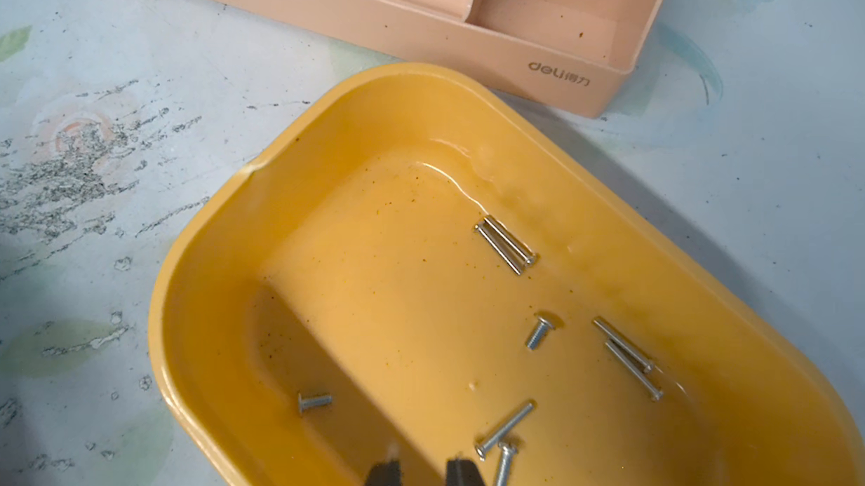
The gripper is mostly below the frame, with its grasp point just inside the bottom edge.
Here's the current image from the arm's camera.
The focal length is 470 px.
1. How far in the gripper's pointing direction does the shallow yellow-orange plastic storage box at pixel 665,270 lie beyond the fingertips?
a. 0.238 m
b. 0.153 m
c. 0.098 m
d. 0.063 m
c. 0.098 m
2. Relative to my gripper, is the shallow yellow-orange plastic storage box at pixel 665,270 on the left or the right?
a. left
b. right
b. right
